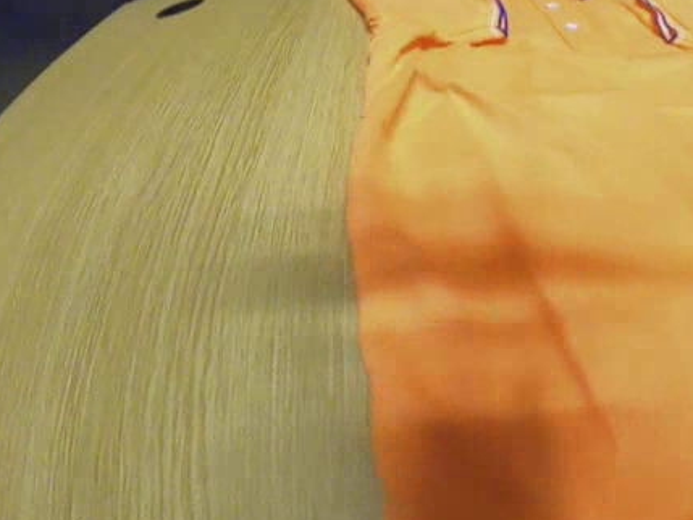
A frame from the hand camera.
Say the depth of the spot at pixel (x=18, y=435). 18.3 cm
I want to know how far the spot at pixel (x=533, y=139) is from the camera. 22.8 cm
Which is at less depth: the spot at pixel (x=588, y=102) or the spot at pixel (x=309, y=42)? the spot at pixel (x=588, y=102)
